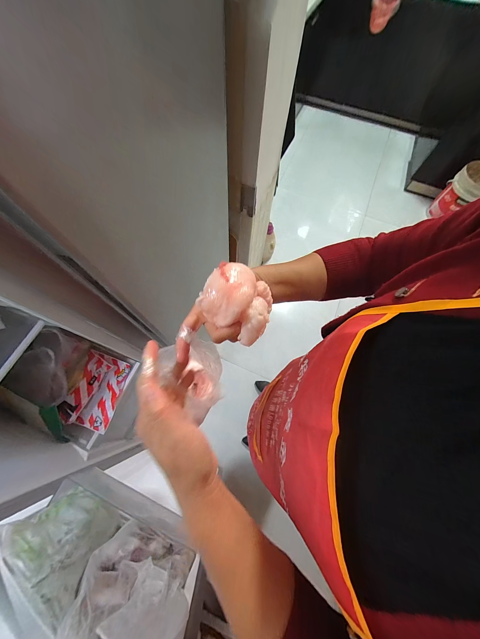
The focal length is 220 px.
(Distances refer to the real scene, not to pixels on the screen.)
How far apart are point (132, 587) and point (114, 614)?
0.033 m

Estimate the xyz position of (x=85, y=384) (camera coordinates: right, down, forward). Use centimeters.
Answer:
(-51.9, 21.9, 74.9)

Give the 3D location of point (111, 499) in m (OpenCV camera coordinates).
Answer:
(-0.235, 0.328, 0.406)

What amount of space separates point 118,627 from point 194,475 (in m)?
0.263

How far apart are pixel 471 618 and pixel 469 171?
2648 mm

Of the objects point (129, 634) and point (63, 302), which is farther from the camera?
point (63, 302)

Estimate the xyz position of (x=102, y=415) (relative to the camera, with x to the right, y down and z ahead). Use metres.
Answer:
(-0.449, 0.313, 0.728)

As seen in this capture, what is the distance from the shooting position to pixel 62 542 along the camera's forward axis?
0.310 meters

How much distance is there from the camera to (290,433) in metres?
0.262

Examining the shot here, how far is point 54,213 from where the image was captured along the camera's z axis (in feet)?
2.622

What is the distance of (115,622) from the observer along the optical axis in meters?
0.264

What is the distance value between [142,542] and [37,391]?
1.980 ft

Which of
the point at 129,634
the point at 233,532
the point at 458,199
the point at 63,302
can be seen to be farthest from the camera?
the point at 458,199

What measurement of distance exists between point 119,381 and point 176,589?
0.578 metres

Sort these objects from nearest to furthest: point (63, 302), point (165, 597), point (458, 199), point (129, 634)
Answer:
point (129, 634) < point (165, 597) < point (63, 302) < point (458, 199)

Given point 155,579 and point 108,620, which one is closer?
point 108,620

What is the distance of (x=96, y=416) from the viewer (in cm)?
73.0

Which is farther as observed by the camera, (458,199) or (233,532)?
(458,199)

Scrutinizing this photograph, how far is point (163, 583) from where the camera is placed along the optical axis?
0.309 metres

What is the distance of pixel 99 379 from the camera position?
76.2 cm

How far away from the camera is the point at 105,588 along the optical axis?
0.280 metres

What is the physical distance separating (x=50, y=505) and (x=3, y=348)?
1.062 feet

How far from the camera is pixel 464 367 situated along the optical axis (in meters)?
0.145
